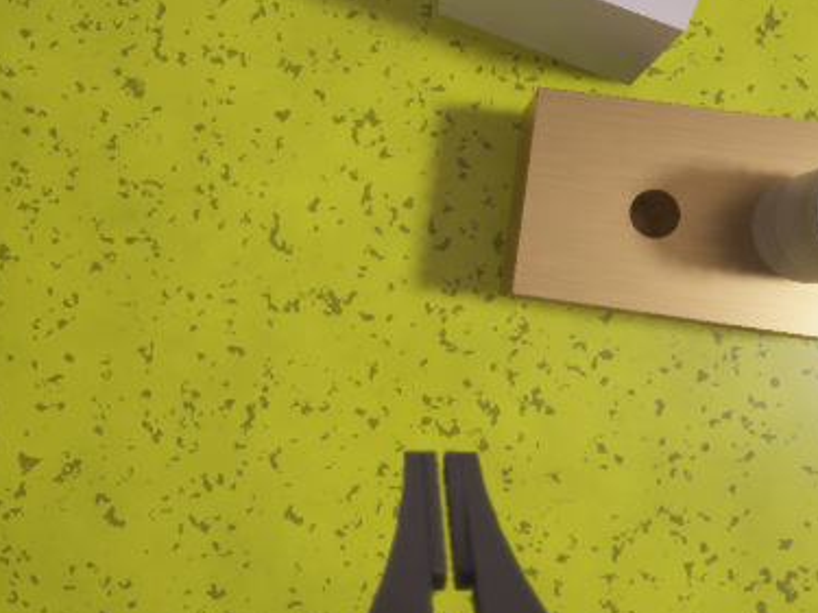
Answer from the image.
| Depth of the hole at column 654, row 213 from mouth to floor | 0.028m |
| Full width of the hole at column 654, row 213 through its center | 0.022m |
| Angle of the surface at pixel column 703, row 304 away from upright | 90° |
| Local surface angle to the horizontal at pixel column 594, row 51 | 90° |
